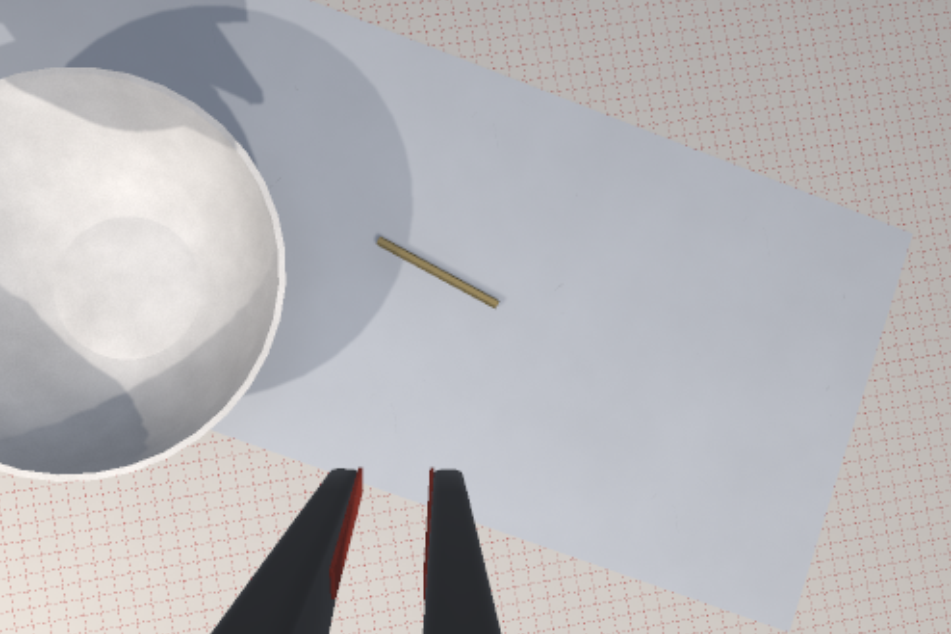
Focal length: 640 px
What distance separates the bowl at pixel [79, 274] from the camera (meters)?
Approximately 0.332 m.

How distant is the driver bit from the gripper fingertips (meters)?
Around 0.232 m, I'd say.

In this picture, the bowl is left of the gripper or right?
Going by the photo, left.

What lateral correction lines the TCP up with the spot at pixel [803, 47] (meters)?
Should be 0.214 m to the right.

In the eye-in-hand camera, how far vertically is the spot at pixel [35, 187] from the gripper's approach line (meters)?
Move 0.042 m up.

Where's the spot at pixel [35, 187] relative to the claw, left or right?
Left.

